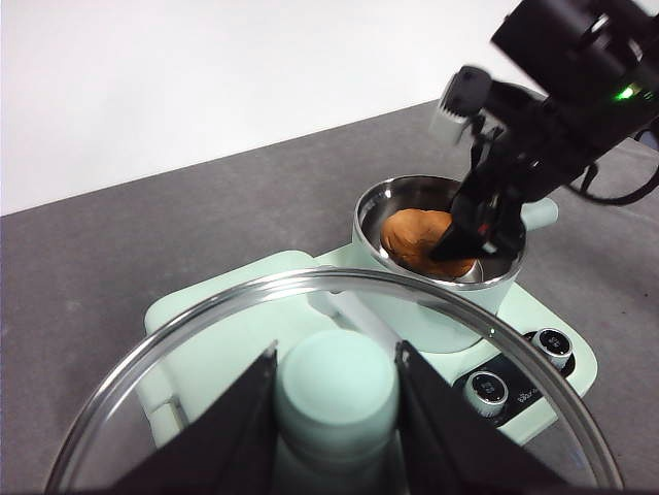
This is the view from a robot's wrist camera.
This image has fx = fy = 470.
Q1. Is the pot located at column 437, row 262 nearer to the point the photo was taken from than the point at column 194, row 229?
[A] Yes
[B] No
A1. [A] Yes

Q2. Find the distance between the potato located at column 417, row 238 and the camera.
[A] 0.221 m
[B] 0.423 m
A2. [B] 0.423 m

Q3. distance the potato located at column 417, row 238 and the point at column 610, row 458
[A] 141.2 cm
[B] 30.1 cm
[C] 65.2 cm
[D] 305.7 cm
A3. [B] 30.1 cm

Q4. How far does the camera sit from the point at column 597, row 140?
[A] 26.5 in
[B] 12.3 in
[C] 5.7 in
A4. [B] 12.3 in

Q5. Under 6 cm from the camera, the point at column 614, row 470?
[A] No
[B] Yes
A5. [A] No

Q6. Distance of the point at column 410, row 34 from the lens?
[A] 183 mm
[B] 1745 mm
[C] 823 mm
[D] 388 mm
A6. [C] 823 mm

